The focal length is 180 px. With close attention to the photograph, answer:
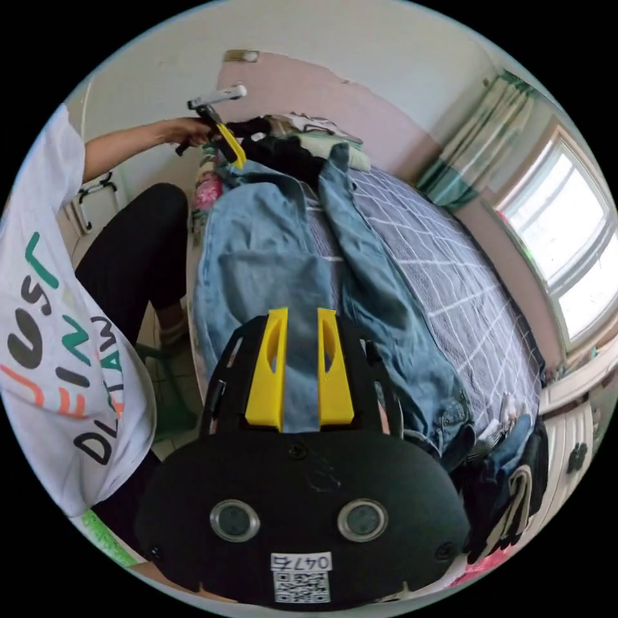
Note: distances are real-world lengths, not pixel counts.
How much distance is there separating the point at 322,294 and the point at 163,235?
35.9 centimetres

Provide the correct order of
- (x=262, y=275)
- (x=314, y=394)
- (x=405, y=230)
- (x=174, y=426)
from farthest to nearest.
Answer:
(x=405, y=230)
(x=174, y=426)
(x=262, y=275)
(x=314, y=394)

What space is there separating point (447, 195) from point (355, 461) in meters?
2.012

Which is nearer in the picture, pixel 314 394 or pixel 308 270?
pixel 314 394

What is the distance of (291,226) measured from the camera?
1.246ft

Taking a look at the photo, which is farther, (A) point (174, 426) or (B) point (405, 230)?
(B) point (405, 230)

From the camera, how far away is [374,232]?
51.5 cm

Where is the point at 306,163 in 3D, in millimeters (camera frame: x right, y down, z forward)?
(-16, -546, 529)

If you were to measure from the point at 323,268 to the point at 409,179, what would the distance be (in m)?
1.858

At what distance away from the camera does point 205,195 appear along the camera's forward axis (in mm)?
360

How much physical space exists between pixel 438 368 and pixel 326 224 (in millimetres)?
456

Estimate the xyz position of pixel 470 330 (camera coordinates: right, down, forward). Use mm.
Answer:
(610, 66, 525)

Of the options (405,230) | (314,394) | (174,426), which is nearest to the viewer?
(314,394)

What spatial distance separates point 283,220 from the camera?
38.1 cm

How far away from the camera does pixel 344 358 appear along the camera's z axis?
0.083 meters

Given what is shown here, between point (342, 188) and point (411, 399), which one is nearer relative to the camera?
point (411, 399)

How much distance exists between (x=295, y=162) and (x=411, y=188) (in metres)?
1.302

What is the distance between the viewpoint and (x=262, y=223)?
0.357 m

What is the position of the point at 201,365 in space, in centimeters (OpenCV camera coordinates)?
(-16.4, 7.9, 23.7)

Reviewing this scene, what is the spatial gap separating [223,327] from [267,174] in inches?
18.48

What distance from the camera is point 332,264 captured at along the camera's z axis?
383 millimetres

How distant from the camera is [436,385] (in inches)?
12.93

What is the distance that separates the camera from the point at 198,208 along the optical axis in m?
0.348
